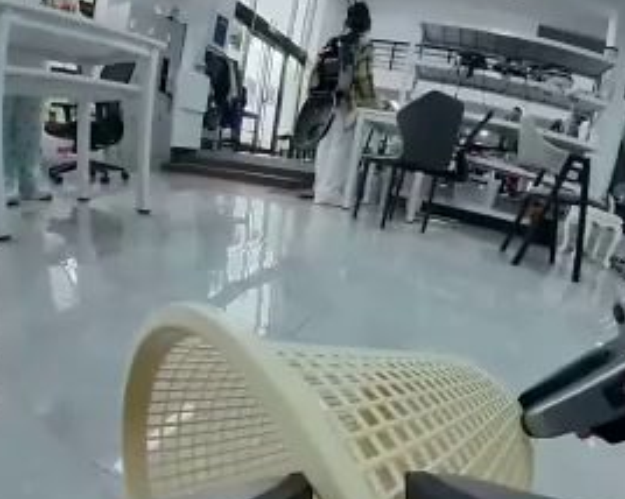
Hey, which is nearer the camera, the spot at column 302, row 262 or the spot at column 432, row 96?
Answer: spot at column 302, row 262
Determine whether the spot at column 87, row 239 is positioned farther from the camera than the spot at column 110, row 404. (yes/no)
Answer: Yes.
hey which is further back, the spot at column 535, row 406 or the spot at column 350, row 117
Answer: spot at column 350, row 117
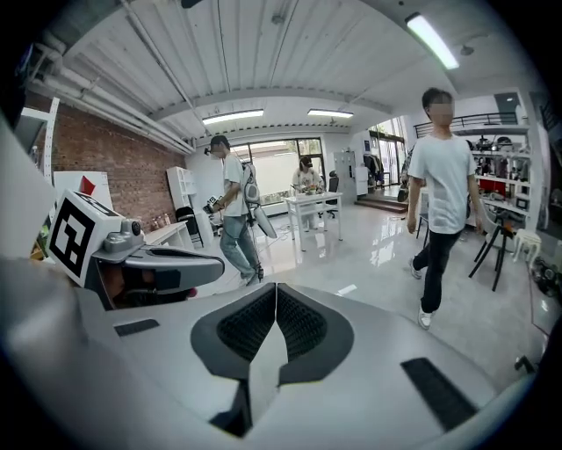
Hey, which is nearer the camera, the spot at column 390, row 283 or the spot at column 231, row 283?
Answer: spot at column 390, row 283
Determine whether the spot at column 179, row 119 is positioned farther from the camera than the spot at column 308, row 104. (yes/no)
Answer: No.
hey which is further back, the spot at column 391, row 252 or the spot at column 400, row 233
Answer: spot at column 400, row 233
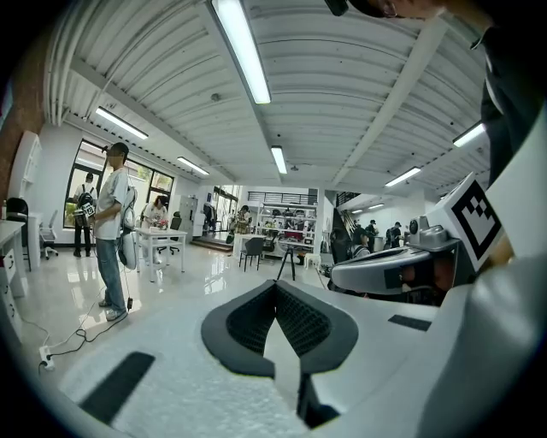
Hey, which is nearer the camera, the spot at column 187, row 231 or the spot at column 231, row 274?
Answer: spot at column 231, row 274
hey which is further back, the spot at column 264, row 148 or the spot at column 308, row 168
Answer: spot at column 308, row 168
